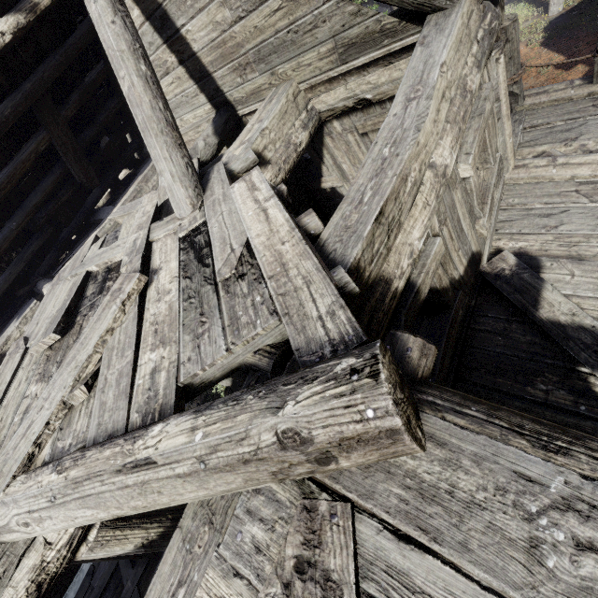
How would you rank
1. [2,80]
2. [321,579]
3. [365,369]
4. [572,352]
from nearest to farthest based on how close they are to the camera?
[365,369] → [321,579] → [572,352] → [2,80]

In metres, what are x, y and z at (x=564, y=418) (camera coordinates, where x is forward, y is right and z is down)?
(3.39, 3.01, 1.35)

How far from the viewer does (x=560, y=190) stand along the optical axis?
4.78 metres

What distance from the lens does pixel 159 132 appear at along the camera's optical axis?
3.55 m

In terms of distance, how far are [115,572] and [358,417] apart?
41.2 ft

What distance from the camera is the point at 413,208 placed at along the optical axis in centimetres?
267

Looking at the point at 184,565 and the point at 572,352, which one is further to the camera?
the point at 572,352

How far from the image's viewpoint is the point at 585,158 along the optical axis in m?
4.78

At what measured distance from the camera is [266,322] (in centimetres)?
186

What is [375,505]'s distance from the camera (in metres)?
1.29

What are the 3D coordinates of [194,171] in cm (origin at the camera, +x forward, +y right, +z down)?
(371, -129, -158)

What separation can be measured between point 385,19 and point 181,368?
15.0ft

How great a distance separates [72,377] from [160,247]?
1.62 metres

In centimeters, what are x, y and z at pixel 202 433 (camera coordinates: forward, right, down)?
(139, -45, 62)

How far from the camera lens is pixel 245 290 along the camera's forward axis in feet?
7.15

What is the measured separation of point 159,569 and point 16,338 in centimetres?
611

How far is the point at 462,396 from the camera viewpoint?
1.52m

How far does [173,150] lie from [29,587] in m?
4.64

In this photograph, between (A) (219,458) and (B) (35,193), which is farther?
(B) (35,193)

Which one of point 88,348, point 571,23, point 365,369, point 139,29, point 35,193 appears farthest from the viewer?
point 571,23

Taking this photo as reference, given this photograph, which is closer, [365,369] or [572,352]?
[365,369]

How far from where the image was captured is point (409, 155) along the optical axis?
250cm

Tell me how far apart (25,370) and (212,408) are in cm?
325
